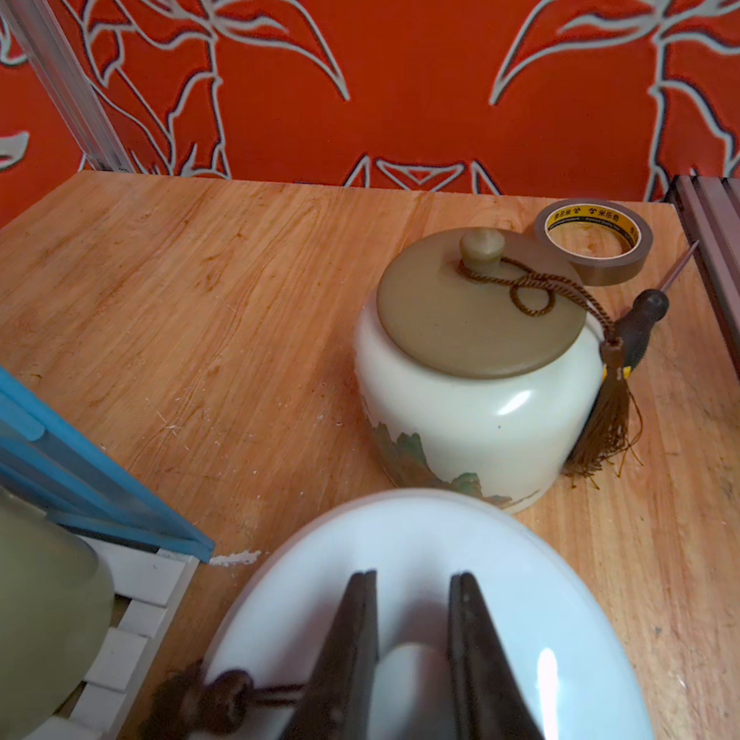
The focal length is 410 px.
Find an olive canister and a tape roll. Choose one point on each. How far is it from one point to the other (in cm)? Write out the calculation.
Olive canister: pixel (477, 378), depth ≈ 17.2 cm
Tape roll: pixel (600, 271), depth ≈ 34.3 cm
Offset in the image plane ≈ 15.1 cm
Depth offset = 34.3 − 17.2 = 17.1 cm
Distance = √(offset in the image plane² + depth offset²) = √(15.1² + 17.1²) = 22.8 cm
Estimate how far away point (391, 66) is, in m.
0.453
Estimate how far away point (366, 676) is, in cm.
6.3
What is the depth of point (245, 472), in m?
0.258
